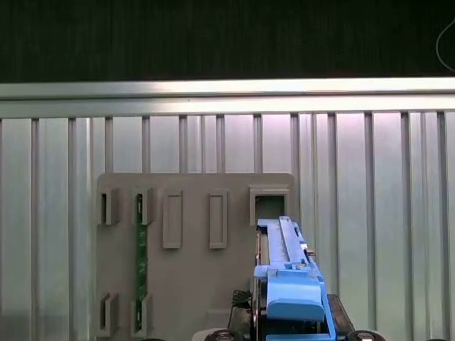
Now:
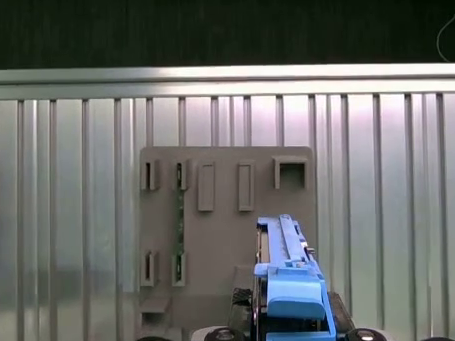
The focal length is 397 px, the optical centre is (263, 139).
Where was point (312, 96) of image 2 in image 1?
[295, 115]
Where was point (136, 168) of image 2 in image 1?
[93, 198]
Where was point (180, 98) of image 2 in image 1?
[144, 117]
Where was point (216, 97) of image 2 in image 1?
[185, 116]
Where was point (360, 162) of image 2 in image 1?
[350, 191]
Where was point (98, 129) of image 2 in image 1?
[50, 153]
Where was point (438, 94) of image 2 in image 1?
[439, 112]
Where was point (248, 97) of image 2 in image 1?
[221, 116]
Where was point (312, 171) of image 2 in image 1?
[294, 202]
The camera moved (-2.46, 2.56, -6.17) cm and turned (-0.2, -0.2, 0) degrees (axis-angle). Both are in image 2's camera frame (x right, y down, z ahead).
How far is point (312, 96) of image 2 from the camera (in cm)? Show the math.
In image 1: (295, 115)
Lens distortion: small
Corrected for the turn = (295, 115) rotated by (0.2, 0.2, 0) degrees = (296, 114)
Disparity in y = 114 − 96 = 18 px
Pixels from centre = 114 − 139 = -25 px
Depth = (focal length × move down − pixels from centre × move ahead) / disparity = (397 × 2.56 − (-25) × (-6.17)) / 18 = (1016.32 − 154.25) / 18 = 862.07 / 18 = 47.9 cm
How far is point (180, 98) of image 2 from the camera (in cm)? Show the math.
In image 1: (144, 117)
Lens distortion: small
Corrected for the turn = (144, 117) rotated by (0.2, 0.2, 0) degrees = (145, 116)
Disparity in x = 145 − 180 = -35 px
Pixels from centre = 145 − 263 = -118 px
Depth = (focal length × move right − pixels from centre × move ahead) / disparity = (397 × (-2.46) − (-118) × (-6.17)) / (-35) = (-976.62 − 728.06) / (-35) = -1704.68 / (-35) = 48.7 cm
